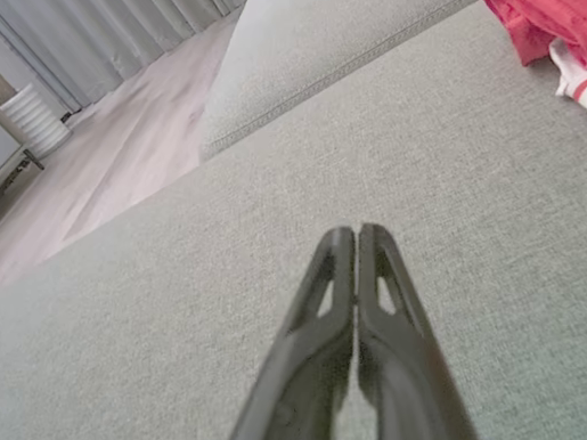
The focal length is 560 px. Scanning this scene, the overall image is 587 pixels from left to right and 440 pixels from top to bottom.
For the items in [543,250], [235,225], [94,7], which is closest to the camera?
[543,250]

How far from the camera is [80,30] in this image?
12.537 feet

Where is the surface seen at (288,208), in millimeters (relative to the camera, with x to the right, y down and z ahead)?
(-2, -7, 318)

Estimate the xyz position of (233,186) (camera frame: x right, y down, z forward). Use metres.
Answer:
(-0.041, -0.023, 0.390)

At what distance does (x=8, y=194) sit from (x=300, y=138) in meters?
3.159

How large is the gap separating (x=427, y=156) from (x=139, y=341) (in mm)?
179

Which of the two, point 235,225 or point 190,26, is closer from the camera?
point 235,225

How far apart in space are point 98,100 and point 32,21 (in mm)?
640

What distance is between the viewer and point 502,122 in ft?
0.858

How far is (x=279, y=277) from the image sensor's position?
27.4 centimetres

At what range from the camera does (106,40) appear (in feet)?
12.644

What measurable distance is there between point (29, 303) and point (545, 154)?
400 millimetres

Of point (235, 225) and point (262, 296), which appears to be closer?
point (262, 296)

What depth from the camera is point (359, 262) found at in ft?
0.305

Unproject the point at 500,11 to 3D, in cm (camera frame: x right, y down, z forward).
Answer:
(11.8, -11.9, 30.6)

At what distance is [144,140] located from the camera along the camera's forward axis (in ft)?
7.759

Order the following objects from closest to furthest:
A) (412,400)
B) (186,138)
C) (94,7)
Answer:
(412,400) < (186,138) < (94,7)

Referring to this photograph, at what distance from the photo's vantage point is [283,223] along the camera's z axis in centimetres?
30.7

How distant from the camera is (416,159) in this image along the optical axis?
0.279 meters

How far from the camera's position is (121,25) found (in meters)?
3.795

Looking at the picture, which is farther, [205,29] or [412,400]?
[205,29]

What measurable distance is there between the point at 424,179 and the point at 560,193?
0.069m

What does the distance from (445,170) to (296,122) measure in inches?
7.48
